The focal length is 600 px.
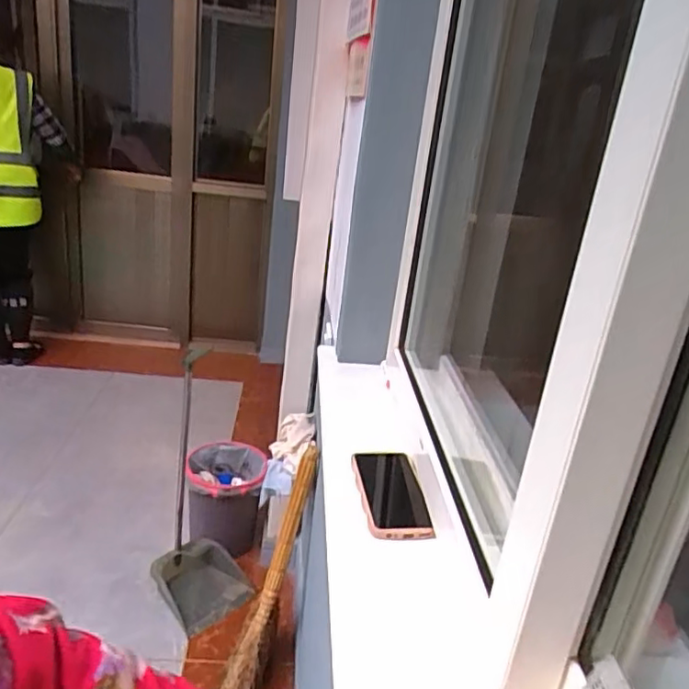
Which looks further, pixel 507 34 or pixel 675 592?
pixel 675 592

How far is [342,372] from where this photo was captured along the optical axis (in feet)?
3.643

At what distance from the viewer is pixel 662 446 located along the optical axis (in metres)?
0.399

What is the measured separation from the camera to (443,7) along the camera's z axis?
92.9 centimetres

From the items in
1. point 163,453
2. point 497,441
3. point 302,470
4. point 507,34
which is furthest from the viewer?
point 163,453

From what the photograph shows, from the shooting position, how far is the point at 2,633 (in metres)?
0.262

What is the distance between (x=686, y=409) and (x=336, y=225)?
1467mm

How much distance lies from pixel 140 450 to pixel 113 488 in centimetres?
17.3

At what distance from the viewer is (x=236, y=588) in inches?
64.57

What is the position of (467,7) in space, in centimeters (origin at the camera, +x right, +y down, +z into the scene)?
(18.0, -49.5, 88.8)

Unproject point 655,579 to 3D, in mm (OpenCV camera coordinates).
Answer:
(225, 170, 438)

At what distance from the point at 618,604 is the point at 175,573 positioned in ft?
4.796

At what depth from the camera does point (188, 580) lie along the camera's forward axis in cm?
168.9

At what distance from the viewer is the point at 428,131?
3.471 feet

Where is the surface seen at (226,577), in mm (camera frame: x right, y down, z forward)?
(-331, 652, 1694)

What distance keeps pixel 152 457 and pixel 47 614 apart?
2.119 m

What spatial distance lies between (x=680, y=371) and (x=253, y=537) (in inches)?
61.29

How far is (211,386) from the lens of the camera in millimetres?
2689

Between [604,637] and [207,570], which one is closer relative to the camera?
[604,637]

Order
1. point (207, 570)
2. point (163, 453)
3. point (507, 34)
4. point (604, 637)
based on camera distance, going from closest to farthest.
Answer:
point (604, 637) < point (507, 34) < point (207, 570) < point (163, 453)

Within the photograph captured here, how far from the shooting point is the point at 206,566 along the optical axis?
1.723 metres

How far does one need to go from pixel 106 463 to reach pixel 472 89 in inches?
79.11

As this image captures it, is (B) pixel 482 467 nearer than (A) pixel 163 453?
Yes
